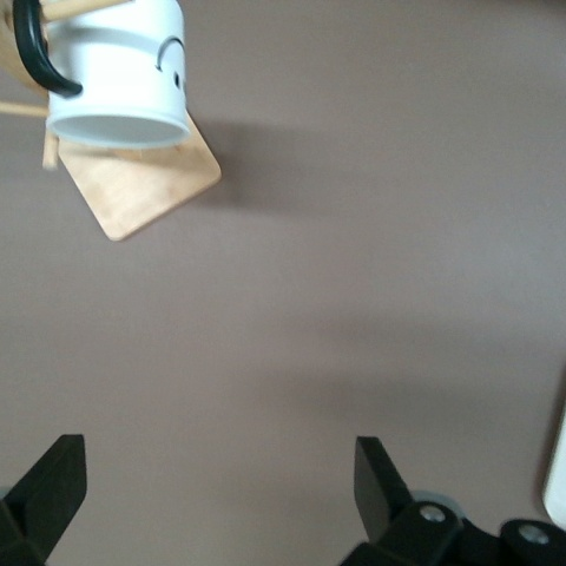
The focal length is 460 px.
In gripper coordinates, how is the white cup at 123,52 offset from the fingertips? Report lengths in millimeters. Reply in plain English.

Relative to the jaws and in their own frame, the white cup at 123,52 is 64 millimeters to the left, 192 millimeters up and 121 millimeters forward.

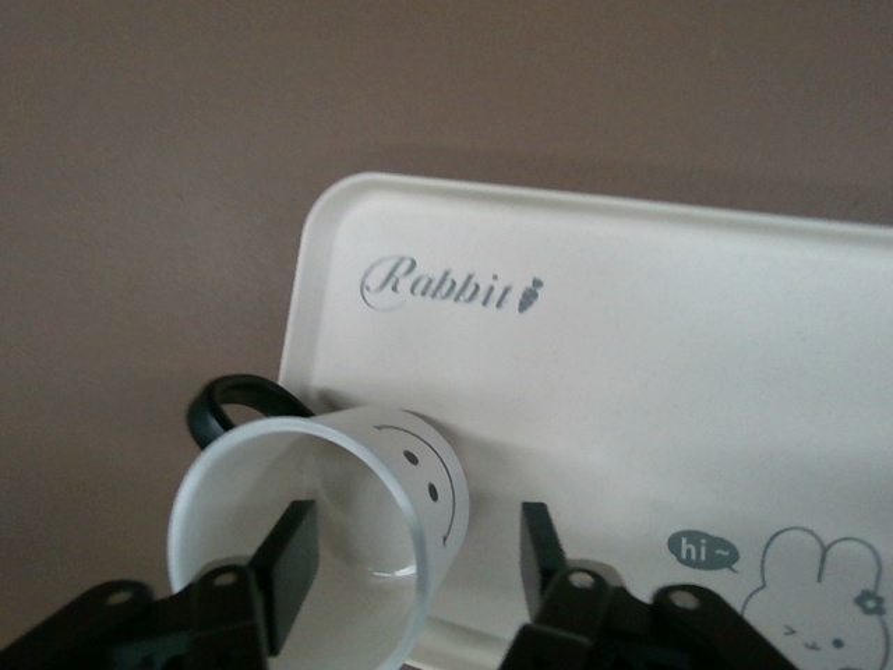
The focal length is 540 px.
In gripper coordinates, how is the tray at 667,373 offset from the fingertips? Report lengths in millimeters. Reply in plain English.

Relative to the jaws and in their own frame, the tray at 667,373 is 102 millimeters to the right, 43 millimeters up and 69 millimeters forward.

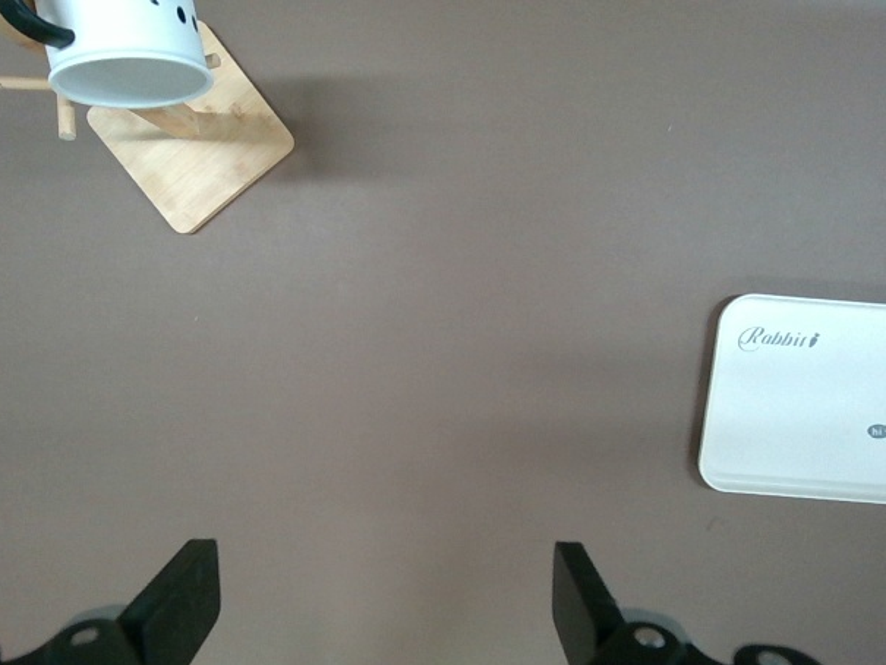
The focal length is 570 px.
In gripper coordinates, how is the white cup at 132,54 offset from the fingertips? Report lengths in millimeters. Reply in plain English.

Relative to the jaws and in their own frame, the white cup at 132,54 is 152 millimeters to the left, 218 millimeters up and 170 millimeters forward.

